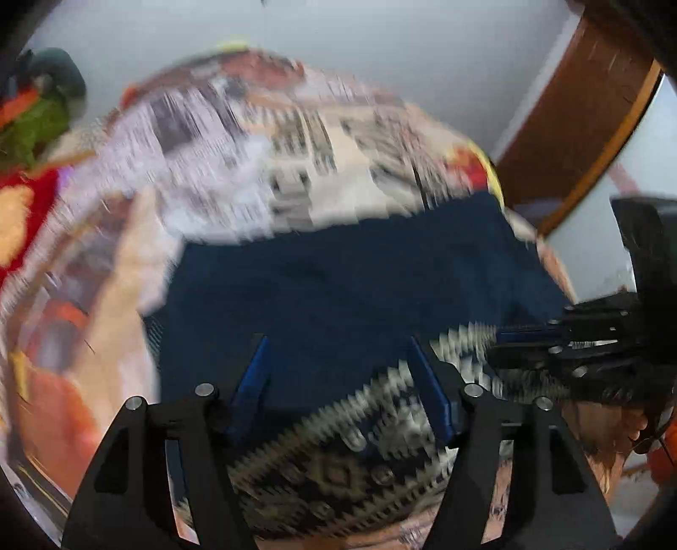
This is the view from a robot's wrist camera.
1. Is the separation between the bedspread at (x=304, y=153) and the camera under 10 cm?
nope
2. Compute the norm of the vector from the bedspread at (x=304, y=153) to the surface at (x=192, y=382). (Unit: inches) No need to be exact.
Around 10 in, point to point.
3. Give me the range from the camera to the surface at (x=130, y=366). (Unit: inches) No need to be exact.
The surface at (x=130, y=366) sits about 6 in away.
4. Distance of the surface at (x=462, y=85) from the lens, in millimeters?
1271 mm.
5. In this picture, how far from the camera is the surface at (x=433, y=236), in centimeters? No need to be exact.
25 cm from the camera.
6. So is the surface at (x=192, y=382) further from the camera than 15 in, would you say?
nope
